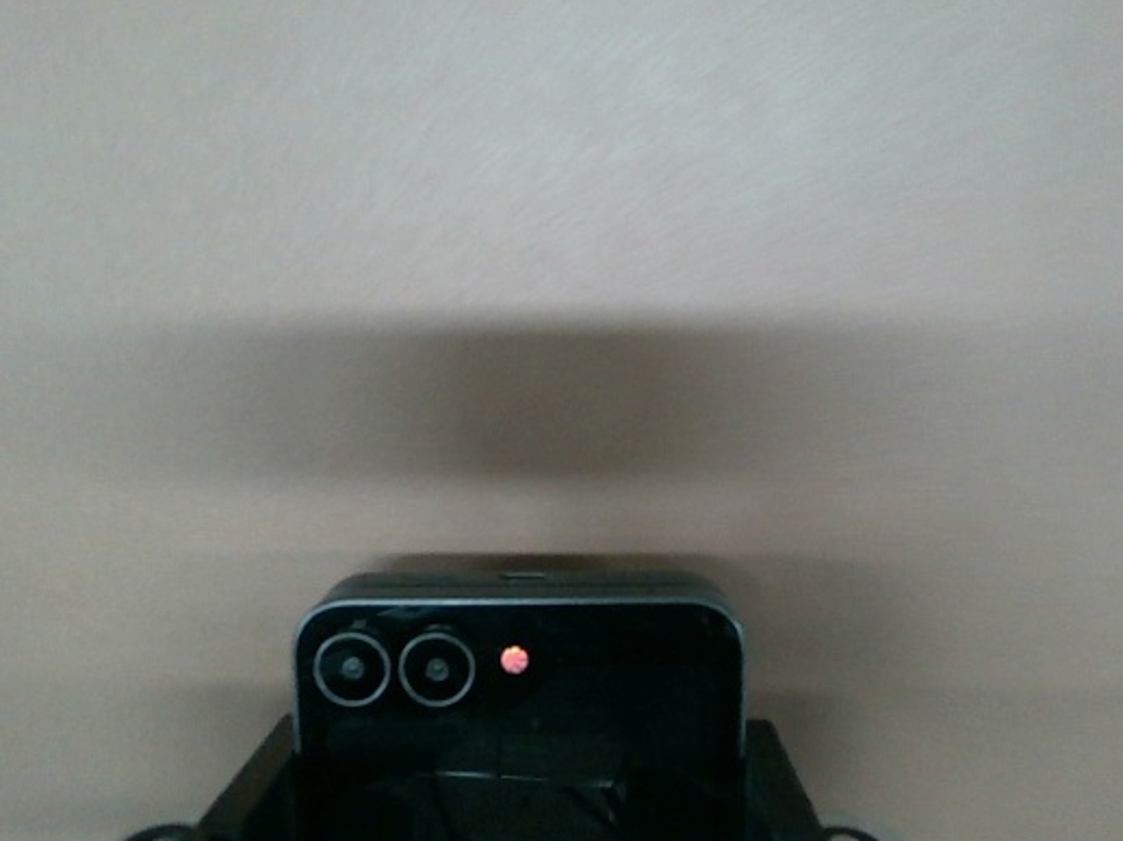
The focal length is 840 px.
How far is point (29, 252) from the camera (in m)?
0.152
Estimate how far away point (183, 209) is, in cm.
15.0
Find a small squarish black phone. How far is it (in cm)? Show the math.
Location: (521, 759)
Edge pixels: (300, 757), (742, 757)
Size in the image = 742 - 300 = 442 px
Actual size: about 7.3 cm
Distance from the camera = focal length * actual size / size in the image = 840 * 7.3 / 442 = 13.9 cm
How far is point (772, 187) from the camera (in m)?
0.146
